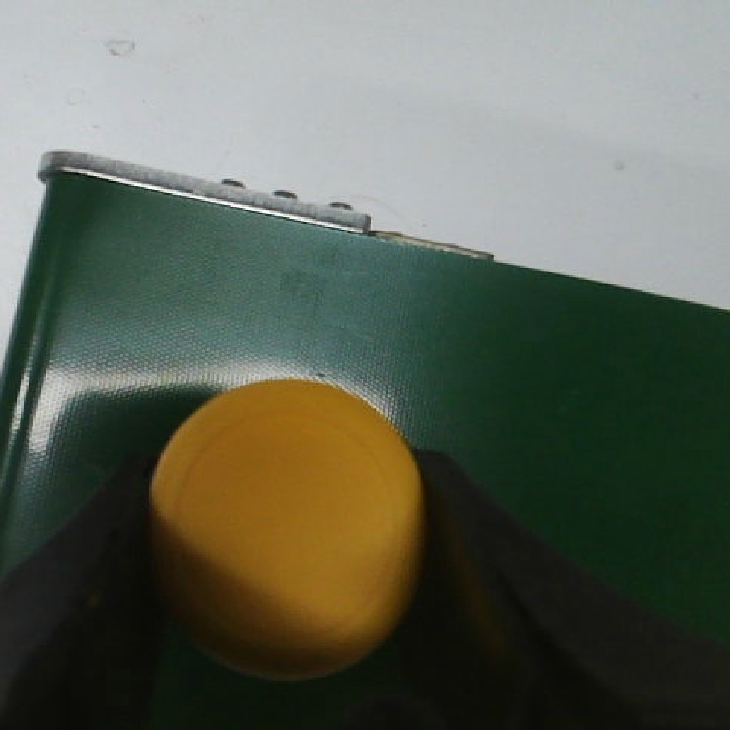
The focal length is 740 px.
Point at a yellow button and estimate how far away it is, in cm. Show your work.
Position in the image: (288, 525)
Edges: (287, 380), (287, 677)
Size in the image = 677 - 380 = 297 px
True size: about 4.1 cm
Distance = focal length * true size / size in the image = 740 * 4.1 / 297 = 10.2 cm
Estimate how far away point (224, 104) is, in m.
0.257
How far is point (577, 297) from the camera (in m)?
0.187
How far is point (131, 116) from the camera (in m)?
0.252
